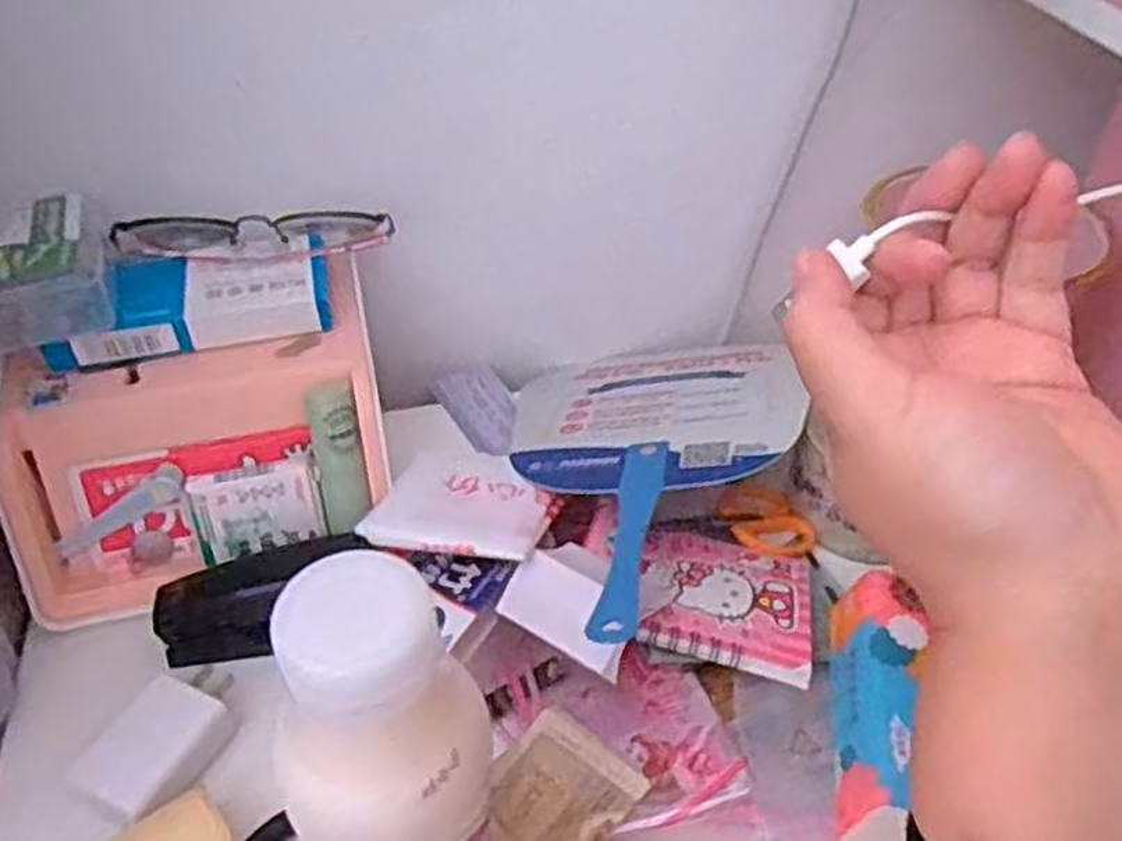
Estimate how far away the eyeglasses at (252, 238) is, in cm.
48.0
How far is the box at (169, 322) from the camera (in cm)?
46.3
